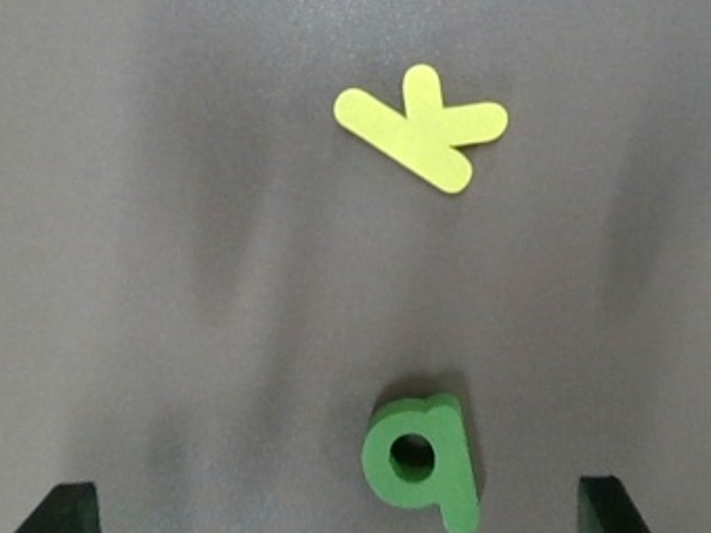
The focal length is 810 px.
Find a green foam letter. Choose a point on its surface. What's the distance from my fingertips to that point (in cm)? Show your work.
Where the fingertips would meet: at (340, 492), depth ≈ 16.4 cm
Green foam letter: at (416, 450), depth ≈ 19.1 cm
Forward = object depth - fingertip depth = 19.1 - 16.4 = 2.7 cm
Right of the fingertips ≈ 1.6 cm
Down from the fingertips ≈ 0.0 cm
Straight-line distance = sqrt(forward^2 + right^2 + down^2) = sqrt(2.7^2 + 1.6^2 + 0.0^2) = 3.1 cm
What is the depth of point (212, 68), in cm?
18.0
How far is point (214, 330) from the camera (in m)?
0.19
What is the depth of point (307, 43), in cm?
17.9
